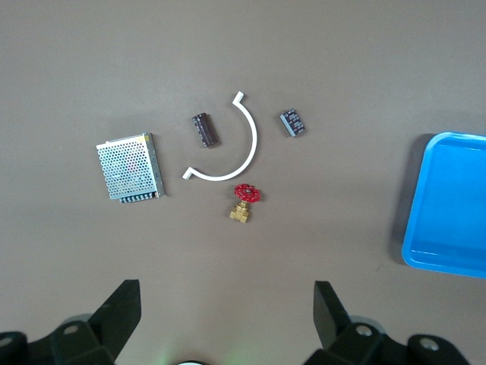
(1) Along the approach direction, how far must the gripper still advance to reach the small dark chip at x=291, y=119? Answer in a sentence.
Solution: The along-axis distance from the fingertips to the small dark chip at x=291, y=119 works out to 39.1cm.
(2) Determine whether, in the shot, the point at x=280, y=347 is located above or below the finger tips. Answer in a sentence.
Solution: In the shot, the point at x=280, y=347 is below the finger tips.
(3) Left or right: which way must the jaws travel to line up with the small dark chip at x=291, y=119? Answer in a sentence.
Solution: To bring the tool in line with the small dark chip at x=291, y=119, nudge it right.
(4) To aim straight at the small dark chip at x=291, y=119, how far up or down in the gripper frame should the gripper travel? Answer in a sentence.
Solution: From the hand camera's perspective, the small dark chip at x=291, y=119 is offset from the gripper centerline by 15.0cm up.
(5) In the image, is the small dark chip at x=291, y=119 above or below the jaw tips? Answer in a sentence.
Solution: In the image, the small dark chip at x=291, y=119 is above the jaw tips.
